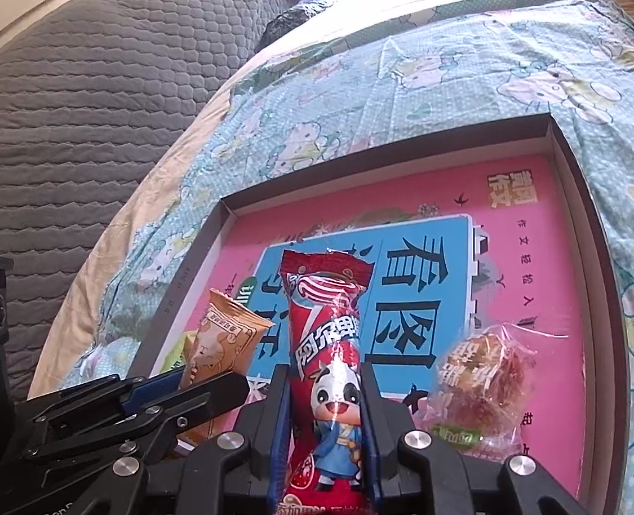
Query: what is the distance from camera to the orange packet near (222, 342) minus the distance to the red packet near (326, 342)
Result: Approximately 49 mm.
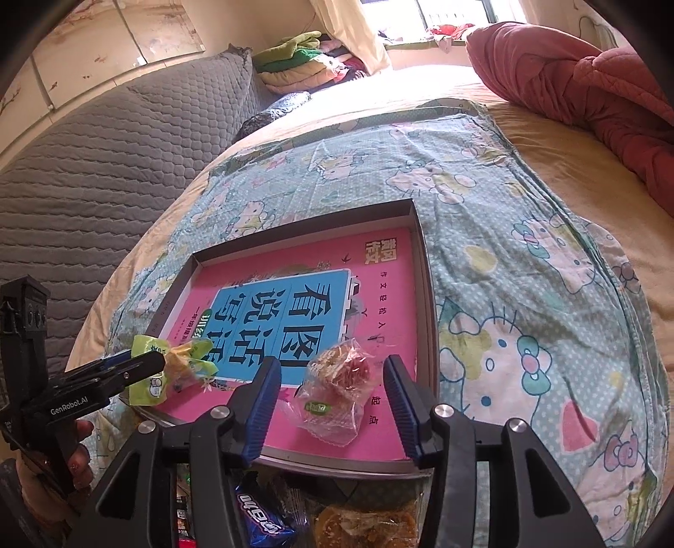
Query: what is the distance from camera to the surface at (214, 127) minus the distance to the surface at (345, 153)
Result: Approximately 472 mm.
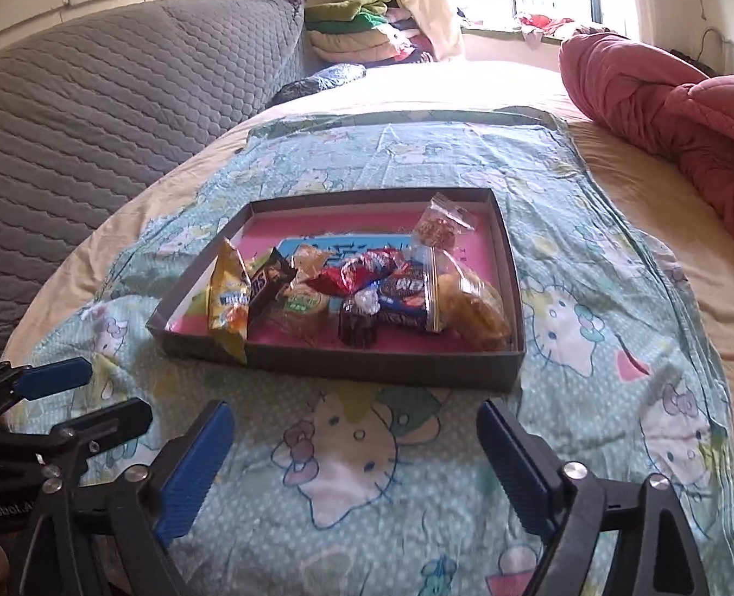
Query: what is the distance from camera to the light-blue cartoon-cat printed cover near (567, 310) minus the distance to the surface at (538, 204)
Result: Approximately -113 mm.
